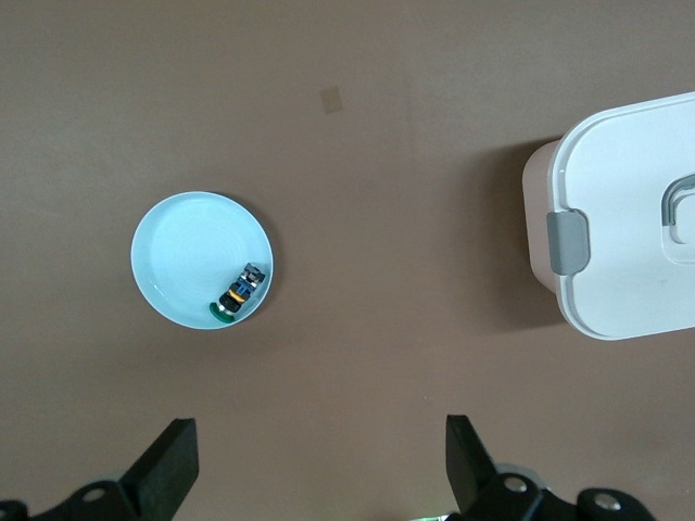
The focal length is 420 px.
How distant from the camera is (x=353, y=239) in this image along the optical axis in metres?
0.568

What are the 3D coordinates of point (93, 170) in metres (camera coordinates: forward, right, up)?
(0.543, -0.334, 0.123)

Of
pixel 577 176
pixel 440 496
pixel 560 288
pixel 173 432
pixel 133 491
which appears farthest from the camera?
pixel 440 496

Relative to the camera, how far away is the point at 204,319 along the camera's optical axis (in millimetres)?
578

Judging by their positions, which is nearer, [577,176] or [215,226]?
[577,176]

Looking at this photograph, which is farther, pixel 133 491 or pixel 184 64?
pixel 184 64

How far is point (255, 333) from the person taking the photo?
592 millimetres

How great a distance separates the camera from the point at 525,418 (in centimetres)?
62.7

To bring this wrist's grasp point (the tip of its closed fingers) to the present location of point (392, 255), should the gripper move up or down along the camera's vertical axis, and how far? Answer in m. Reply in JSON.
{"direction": "up", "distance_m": 0.075}

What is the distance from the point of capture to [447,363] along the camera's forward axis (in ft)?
1.990

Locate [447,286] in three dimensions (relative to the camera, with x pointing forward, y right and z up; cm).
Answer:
(58.3, 13.4, -2.9)

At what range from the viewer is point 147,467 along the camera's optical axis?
0.117 metres

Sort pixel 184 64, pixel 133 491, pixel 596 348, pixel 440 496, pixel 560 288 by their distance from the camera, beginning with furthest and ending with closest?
pixel 440 496 > pixel 596 348 > pixel 184 64 > pixel 560 288 > pixel 133 491

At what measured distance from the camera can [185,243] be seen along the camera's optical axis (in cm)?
56.4

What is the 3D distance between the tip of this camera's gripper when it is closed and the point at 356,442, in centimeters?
50.9

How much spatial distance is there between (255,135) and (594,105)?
0.438m

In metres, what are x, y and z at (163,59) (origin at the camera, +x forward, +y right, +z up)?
(0.518, -0.233, 0.256)

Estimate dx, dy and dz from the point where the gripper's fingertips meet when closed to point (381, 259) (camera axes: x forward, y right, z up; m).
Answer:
(0.410, 0.052, 0.069)

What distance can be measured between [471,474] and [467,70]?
1.720ft

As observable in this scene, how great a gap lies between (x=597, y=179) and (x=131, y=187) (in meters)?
0.545

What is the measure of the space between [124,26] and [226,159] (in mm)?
196

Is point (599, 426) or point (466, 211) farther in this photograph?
point (599, 426)

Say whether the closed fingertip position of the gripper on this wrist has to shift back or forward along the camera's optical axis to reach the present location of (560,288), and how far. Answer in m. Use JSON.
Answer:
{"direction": "forward", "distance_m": 0.268}

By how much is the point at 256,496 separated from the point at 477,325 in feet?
1.401

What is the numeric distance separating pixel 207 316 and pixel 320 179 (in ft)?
0.800

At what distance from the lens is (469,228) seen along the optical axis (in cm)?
56.8

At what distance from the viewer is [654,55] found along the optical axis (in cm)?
52.8
